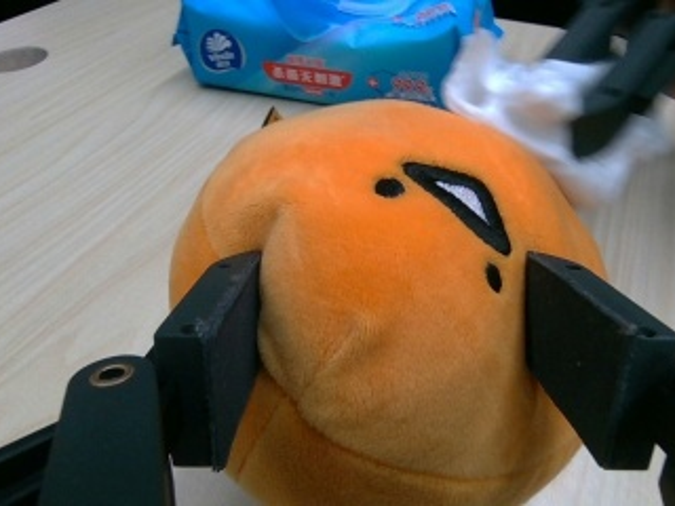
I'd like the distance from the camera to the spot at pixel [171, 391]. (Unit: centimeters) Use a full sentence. Seen from the camera, the spot at pixel [171, 391] lies at a depth of 6.8 cm.
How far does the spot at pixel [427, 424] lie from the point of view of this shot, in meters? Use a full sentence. The spot at pixel [427, 424] appears at a camera distance of 0.077 m.
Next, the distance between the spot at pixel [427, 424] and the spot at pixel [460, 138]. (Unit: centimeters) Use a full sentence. The estimated distance from the spot at pixel [460, 138] to the spot at pixel [427, 424] is 5.8 cm.
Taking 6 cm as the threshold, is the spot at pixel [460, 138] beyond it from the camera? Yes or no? Yes
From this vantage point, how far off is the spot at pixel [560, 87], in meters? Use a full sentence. The spot at pixel [560, 87] has a depth from the camera of 0.119 m.
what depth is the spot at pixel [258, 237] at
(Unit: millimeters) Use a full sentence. The camera is separated from the spot at pixel [258, 237] by 92 mm.
